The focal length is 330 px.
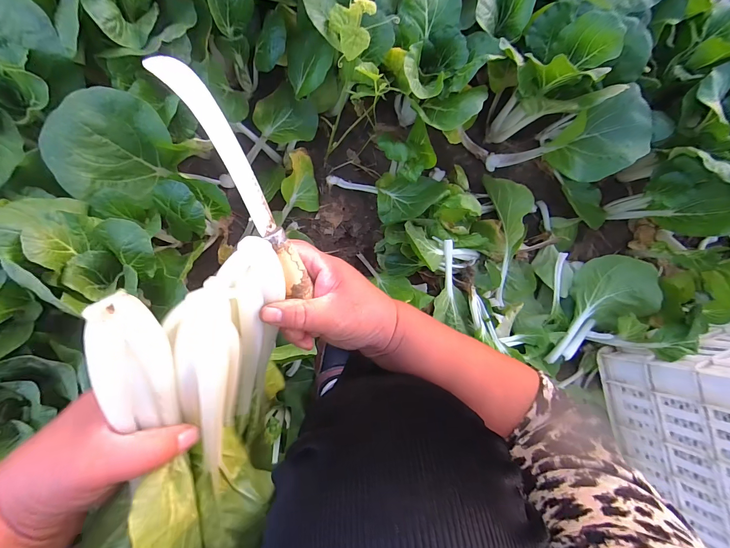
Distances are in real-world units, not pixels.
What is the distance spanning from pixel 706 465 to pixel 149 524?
69.3 centimetres

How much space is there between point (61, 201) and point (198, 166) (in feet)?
0.73

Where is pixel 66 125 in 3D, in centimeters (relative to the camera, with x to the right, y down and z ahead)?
(-31.4, -15.6, 34.6)

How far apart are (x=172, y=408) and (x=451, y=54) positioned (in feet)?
1.71

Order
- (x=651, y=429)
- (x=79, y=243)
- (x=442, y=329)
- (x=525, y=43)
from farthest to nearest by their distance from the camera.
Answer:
1. (x=651, y=429)
2. (x=525, y=43)
3. (x=79, y=243)
4. (x=442, y=329)

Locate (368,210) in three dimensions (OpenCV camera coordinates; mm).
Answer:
(6, -118, 611)

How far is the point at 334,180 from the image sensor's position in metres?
0.59

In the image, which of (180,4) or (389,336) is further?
(180,4)

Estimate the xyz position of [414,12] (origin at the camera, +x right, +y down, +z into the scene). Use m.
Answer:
(0.066, -0.345, 0.434)

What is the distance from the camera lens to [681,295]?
57.1cm

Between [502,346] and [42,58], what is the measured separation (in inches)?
27.24

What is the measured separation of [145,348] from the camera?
175mm

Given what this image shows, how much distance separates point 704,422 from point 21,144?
926 millimetres

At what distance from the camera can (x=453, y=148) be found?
62.6 centimetres

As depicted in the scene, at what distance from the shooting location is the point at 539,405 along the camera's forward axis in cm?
28.7

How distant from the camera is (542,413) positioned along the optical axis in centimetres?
28.4

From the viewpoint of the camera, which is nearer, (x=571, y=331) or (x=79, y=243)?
(x=79, y=243)

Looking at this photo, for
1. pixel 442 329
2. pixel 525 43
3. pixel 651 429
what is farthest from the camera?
pixel 651 429

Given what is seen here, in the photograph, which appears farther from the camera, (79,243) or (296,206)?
(296,206)

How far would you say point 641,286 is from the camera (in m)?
0.57

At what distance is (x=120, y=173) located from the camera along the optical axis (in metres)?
0.40

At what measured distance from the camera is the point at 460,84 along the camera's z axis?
426 mm

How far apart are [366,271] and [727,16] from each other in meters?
0.67
